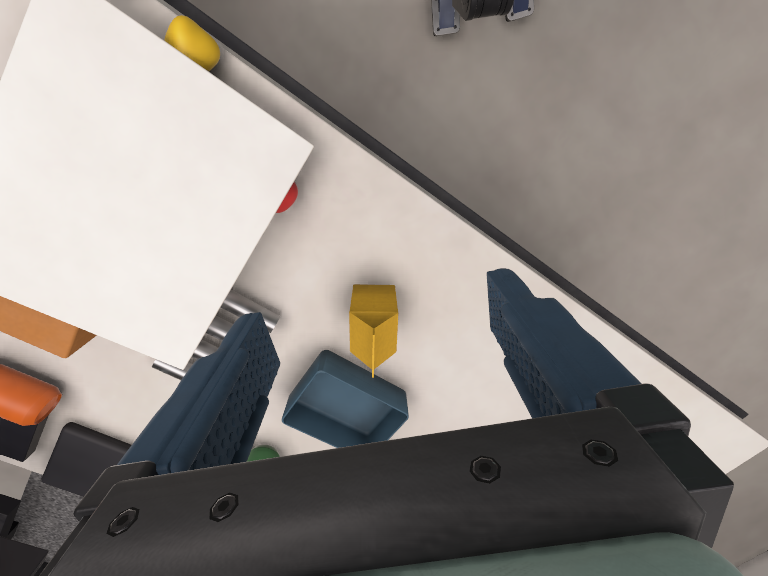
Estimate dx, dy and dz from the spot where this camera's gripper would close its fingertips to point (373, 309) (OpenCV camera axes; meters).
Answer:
(-0.010, 0.013, 0.279)

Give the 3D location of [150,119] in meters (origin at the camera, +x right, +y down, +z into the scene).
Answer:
(-0.231, -0.167, 0.350)

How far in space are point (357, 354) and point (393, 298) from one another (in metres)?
0.086

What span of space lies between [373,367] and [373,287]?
5.03 inches

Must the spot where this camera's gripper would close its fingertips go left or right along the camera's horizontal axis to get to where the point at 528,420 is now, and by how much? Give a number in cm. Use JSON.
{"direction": "right", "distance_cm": 2.8}

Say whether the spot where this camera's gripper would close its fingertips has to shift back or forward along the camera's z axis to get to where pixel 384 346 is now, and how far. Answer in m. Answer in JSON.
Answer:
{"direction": "forward", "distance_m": 0.271}

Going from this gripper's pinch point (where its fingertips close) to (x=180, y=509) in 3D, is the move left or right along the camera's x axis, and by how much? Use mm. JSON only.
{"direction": "left", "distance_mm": 32}

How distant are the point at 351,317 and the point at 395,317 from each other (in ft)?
0.174

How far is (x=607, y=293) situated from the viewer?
53.11 inches

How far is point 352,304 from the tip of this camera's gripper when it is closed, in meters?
0.293

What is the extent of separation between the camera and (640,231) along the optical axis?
1247 millimetres

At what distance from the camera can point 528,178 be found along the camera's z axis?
116.2 centimetres

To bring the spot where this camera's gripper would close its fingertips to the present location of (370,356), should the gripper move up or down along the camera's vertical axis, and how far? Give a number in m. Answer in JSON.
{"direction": "down", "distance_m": 0.067}

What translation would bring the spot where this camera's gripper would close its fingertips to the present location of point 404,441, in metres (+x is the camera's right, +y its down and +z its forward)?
(0.006, 0.014, -0.089)

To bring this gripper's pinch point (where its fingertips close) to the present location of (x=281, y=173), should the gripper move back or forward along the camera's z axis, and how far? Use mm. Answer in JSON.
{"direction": "forward", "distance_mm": 235}

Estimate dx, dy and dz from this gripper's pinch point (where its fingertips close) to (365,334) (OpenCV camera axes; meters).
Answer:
(-0.019, 0.040, 0.257)

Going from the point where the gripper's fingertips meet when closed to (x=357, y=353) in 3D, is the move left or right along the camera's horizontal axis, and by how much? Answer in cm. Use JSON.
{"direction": "left", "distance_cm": 3.0}

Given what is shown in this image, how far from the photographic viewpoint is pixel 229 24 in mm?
970

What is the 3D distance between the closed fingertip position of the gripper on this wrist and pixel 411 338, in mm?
394

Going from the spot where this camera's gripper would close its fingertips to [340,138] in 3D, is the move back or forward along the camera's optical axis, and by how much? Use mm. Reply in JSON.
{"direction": "forward", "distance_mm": 265}
